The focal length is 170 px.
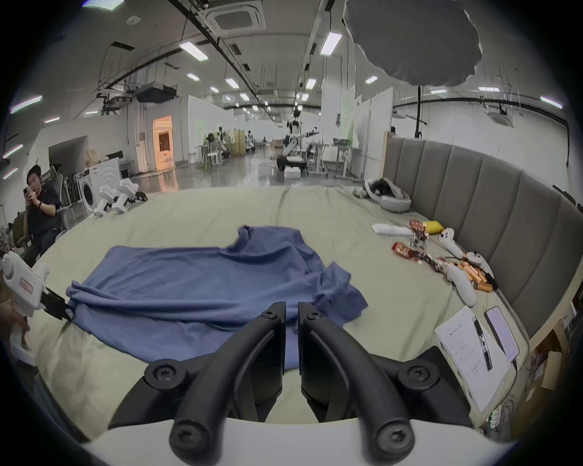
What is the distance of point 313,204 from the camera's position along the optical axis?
702 mm

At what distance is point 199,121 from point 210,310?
7.937 m

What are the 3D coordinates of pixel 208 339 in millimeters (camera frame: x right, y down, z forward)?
(-126, 160, 211)

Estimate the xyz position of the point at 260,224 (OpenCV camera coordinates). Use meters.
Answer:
(-0.097, -0.026, 0.535)

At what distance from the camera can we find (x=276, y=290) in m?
0.293

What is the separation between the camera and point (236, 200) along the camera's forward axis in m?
0.732

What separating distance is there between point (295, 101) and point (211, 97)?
3.628 meters

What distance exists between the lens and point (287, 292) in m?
0.285

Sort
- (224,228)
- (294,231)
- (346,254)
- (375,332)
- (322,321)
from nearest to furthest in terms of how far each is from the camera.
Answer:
(322,321)
(375,332)
(346,254)
(294,231)
(224,228)

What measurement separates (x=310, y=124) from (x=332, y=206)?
6669mm

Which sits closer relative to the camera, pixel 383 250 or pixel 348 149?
pixel 383 250

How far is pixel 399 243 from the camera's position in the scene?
17.60 inches

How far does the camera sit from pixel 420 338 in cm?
20.3

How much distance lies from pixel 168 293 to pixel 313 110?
7.605 metres

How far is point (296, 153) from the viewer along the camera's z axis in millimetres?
4272

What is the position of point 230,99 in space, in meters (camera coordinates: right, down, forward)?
(-2.571, -5.691, 5.602)

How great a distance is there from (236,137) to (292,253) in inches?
280.97

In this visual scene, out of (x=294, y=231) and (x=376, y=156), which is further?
(x=376, y=156)

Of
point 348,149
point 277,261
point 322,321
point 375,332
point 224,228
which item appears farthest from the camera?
point 348,149

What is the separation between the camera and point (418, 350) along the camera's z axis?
0.608ft

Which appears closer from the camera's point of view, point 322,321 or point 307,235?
point 322,321

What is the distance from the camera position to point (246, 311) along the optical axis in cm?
26.2

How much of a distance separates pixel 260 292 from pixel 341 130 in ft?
14.795
